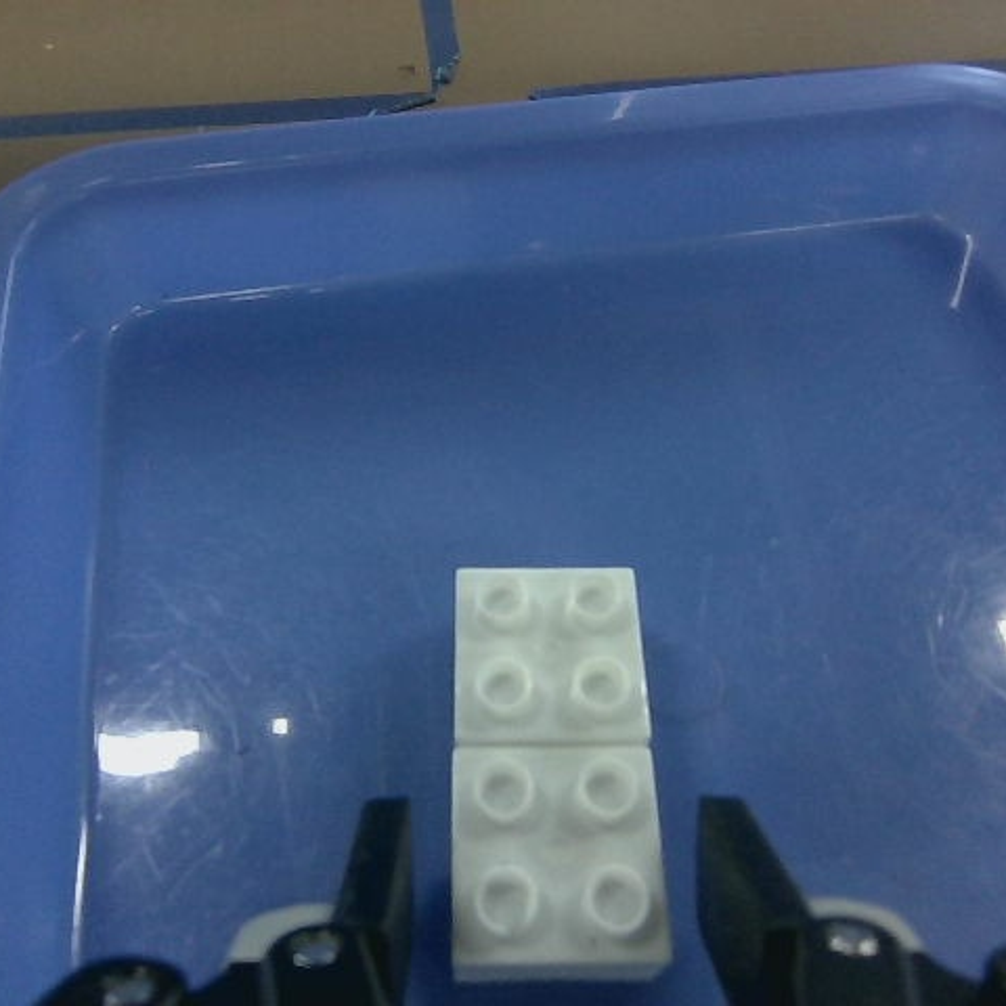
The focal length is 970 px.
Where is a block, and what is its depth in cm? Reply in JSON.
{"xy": [550, 669], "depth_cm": 16.7}
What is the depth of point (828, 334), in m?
0.23
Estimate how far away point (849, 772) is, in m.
0.18
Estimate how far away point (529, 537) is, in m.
0.20
